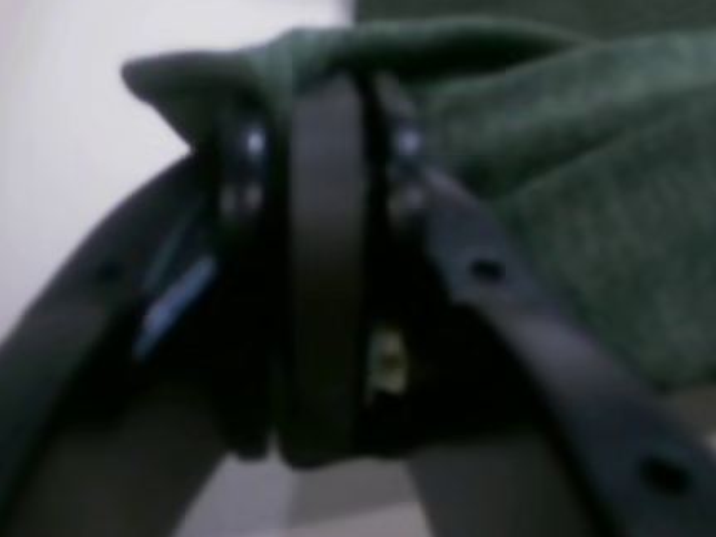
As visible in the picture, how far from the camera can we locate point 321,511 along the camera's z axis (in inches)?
13.54

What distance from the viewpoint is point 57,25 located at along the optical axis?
1.151 feet

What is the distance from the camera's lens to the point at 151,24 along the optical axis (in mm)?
349

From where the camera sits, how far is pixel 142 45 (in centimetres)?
34.9

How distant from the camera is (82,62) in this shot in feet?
1.15

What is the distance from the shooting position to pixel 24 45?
351 millimetres
